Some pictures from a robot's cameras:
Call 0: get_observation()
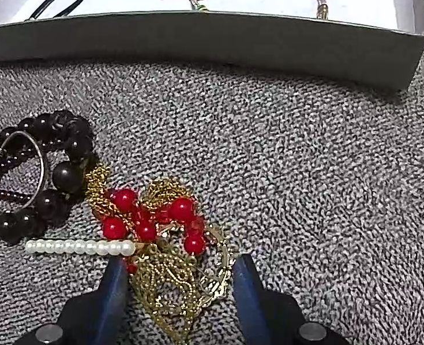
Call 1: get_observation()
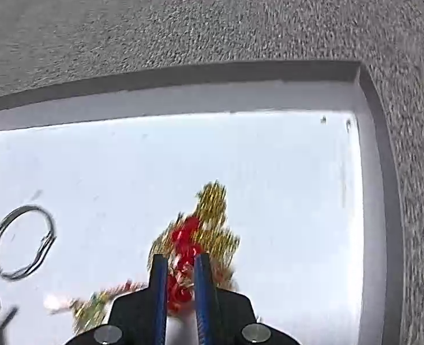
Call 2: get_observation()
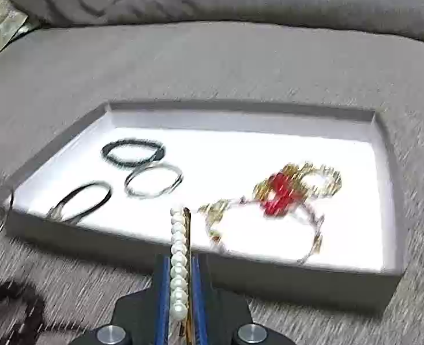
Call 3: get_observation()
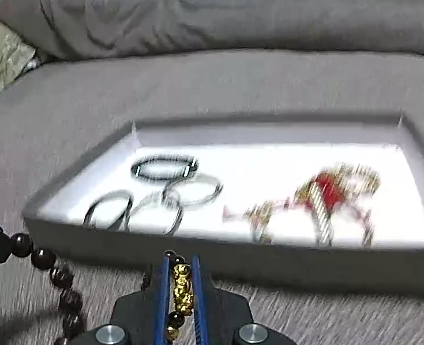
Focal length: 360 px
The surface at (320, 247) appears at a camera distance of 7 inches.
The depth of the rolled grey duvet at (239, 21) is 30 inches.
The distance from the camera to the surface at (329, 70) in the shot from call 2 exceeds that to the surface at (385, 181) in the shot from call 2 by 9 inches.
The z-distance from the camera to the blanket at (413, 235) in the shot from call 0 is 5 inches.
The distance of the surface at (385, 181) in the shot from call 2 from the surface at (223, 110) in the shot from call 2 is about 7 inches.
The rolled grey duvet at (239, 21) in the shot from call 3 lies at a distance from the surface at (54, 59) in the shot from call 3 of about 25 inches.
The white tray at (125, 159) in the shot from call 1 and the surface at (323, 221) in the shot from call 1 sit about 5 inches from each other.
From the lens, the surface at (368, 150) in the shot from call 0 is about 6 inches away.
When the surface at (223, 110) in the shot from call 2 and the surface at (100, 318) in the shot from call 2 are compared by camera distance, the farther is the surface at (223, 110) in the shot from call 2.
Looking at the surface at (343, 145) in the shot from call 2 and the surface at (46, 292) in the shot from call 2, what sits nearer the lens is the surface at (46, 292) in the shot from call 2.
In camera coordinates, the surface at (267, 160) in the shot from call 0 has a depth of 6 inches.
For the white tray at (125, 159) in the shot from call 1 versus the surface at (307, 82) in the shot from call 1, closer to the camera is the surface at (307, 82) in the shot from call 1.
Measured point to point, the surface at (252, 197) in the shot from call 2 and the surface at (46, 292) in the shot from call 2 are 6 inches apart.
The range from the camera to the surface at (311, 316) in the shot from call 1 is 5 inches.
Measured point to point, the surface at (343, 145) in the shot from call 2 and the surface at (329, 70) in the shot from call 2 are 8 inches apart.
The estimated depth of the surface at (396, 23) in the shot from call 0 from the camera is 7 inches.
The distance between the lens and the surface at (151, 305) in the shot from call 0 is 5 inches.
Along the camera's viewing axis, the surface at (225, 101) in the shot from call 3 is 20 inches out.
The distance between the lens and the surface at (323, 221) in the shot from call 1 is 6 inches.
